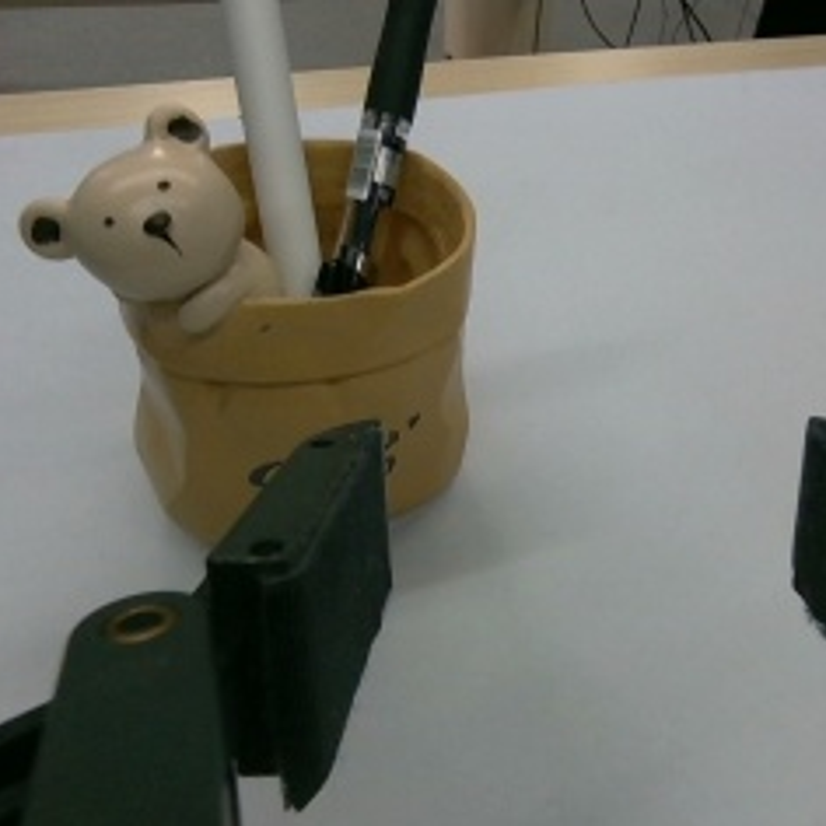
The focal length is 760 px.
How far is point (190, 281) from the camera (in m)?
0.131
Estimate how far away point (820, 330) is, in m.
0.285
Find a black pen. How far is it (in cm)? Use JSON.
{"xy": [393, 78], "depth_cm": 17.5}
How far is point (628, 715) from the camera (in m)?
0.172
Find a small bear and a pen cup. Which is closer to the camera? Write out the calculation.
Small bear: at (148, 222), depth ≈ 12.1 cm
Pen cup: at (313, 362), depth ≈ 15.1 cm
Depths: 12.1 < 15.1
Answer: small bear
